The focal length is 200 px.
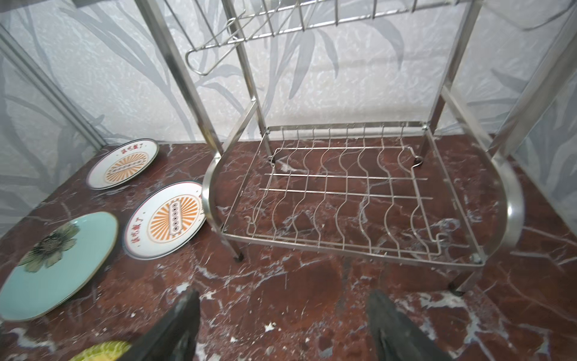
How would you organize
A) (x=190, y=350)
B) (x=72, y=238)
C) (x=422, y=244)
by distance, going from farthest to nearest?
(x=72, y=238)
(x=422, y=244)
(x=190, y=350)

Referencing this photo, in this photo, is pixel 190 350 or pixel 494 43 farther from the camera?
pixel 494 43

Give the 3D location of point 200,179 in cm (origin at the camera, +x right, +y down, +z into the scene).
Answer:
(-20.2, -0.6, 50.4)

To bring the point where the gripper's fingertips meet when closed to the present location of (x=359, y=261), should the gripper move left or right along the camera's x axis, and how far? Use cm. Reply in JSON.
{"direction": "right", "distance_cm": 11.9}

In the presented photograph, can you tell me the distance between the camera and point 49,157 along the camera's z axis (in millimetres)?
629

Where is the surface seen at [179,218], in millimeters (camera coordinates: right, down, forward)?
(-213, 71, 424)

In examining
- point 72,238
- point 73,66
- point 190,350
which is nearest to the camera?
point 190,350

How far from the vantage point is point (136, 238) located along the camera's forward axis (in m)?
0.402

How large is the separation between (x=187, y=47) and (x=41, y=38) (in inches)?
15.93

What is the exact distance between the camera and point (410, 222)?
33.4 centimetres

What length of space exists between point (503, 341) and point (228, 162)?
53.4 centimetres

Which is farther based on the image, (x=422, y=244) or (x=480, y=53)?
(x=480, y=53)

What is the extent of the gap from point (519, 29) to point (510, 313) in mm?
422

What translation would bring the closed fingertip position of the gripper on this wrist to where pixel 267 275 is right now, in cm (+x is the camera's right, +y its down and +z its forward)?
(-2.3, 8.7, 22.6)

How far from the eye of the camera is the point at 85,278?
357mm

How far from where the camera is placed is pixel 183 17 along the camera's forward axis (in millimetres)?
435

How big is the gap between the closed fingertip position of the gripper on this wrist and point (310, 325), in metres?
0.218

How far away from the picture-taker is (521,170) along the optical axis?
1.190 ft

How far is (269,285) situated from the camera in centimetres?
31.1

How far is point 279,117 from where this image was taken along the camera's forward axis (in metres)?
0.551

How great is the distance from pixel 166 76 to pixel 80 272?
45.1 cm

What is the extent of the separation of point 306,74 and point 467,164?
0.369m

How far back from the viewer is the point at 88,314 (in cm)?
32.9

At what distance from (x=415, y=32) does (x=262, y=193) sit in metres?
0.410

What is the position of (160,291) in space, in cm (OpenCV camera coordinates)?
(-19.9, 16.8, 33.3)

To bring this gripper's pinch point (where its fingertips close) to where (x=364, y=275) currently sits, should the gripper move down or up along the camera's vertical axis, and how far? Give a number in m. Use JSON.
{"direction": "down", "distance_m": 0.077}

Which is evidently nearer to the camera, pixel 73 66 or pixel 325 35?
pixel 325 35
